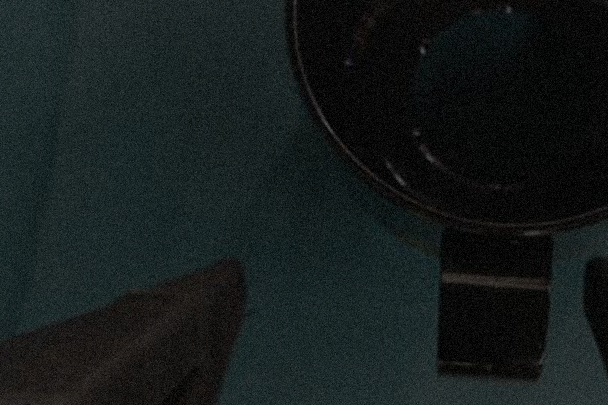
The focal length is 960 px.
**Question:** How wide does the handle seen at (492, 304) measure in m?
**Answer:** 0.017 meters

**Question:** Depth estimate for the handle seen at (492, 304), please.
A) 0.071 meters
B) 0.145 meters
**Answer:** B

